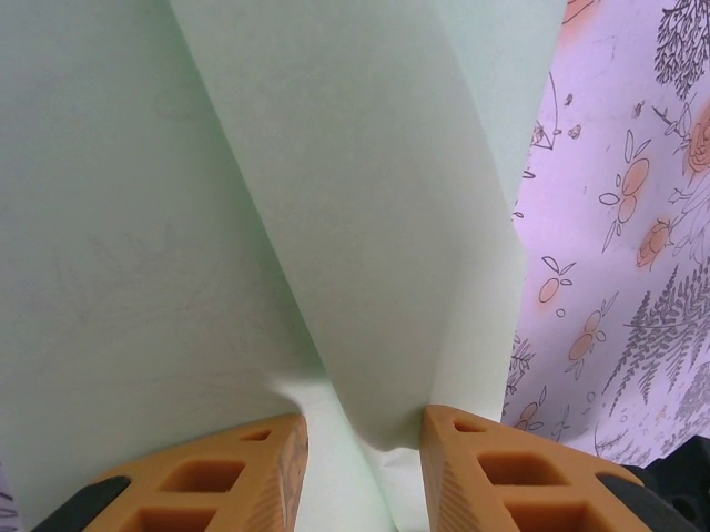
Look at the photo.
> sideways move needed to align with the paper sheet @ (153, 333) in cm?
3.2 left
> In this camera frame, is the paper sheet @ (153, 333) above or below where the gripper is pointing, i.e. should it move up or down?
up
